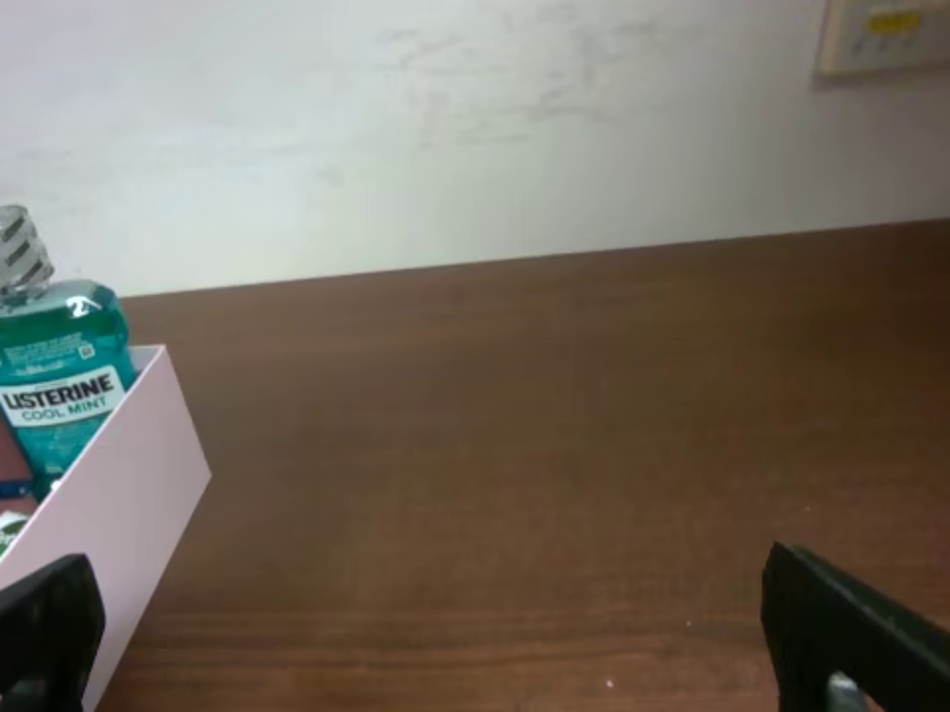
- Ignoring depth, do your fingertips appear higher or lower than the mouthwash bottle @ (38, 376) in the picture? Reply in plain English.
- In the picture, the fingertips appear lower than the mouthwash bottle @ (38, 376).
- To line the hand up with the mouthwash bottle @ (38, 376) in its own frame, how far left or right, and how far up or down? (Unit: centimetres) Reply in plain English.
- Move 17.9cm to the left and 6.7cm down.
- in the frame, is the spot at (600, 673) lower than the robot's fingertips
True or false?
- True.
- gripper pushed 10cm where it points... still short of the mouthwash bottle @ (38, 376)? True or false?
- True
